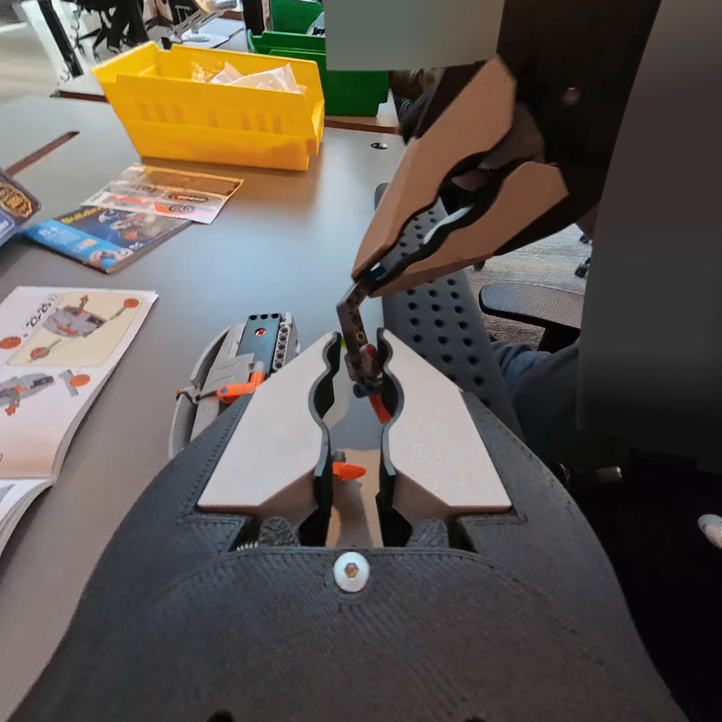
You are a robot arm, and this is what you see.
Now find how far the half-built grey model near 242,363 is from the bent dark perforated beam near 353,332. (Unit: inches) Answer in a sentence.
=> A straight line from the bent dark perforated beam near 353,332 to the half-built grey model near 242,363 would be 3.3 inches long.
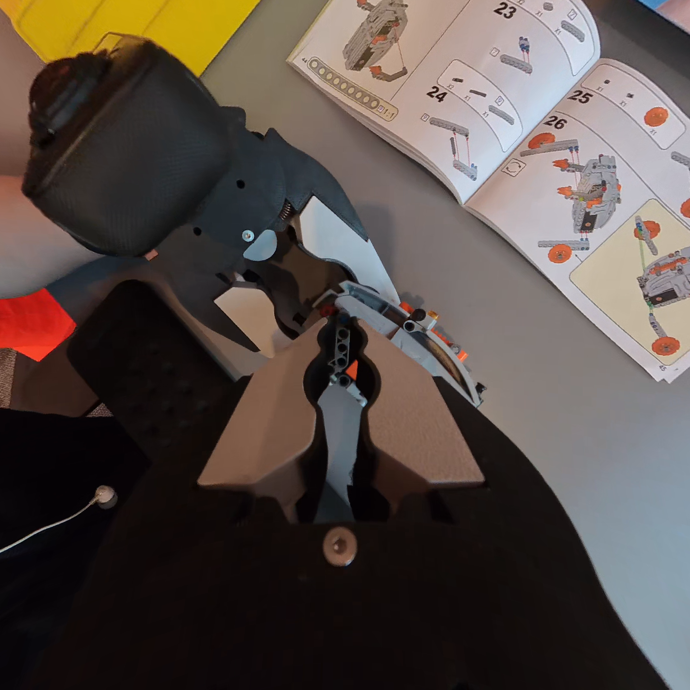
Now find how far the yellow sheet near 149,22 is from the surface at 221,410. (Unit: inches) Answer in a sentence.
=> A straight line from the surface at 221,410 to the yellow sheet near 149,22 would be 10.7 inches long.
